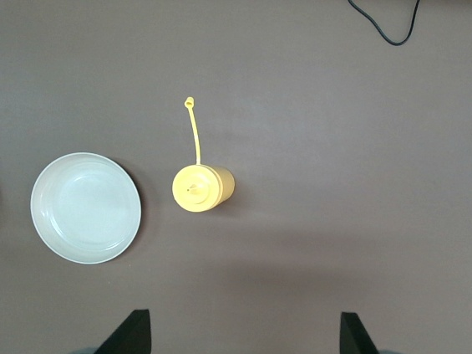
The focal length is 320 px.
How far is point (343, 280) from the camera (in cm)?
59.1
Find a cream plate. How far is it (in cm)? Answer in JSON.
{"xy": [84, 204], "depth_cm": 58.6}
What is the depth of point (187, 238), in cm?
59.2
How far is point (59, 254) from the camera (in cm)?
57.8
